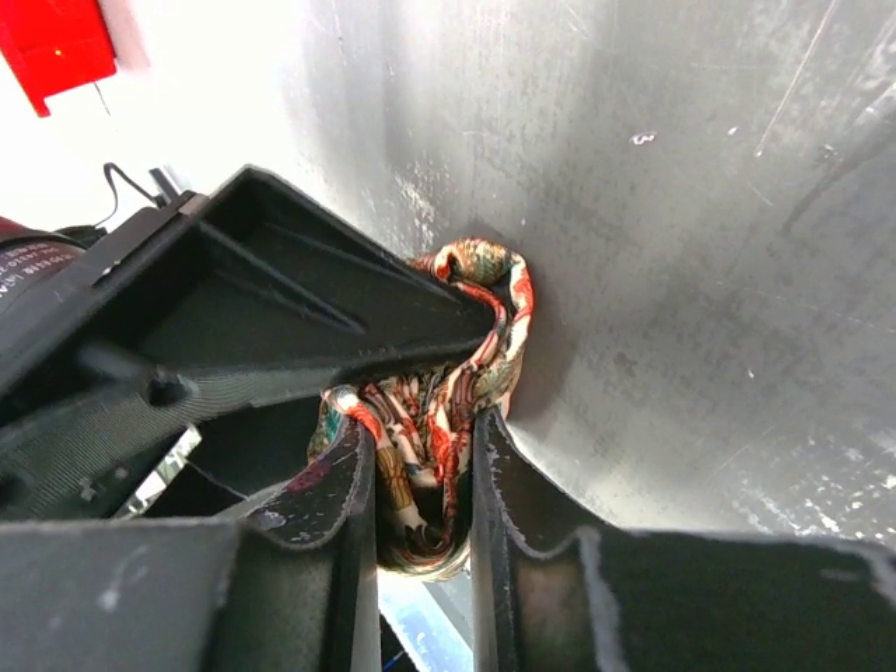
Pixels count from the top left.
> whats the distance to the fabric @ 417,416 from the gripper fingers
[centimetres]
1.7 centimetres
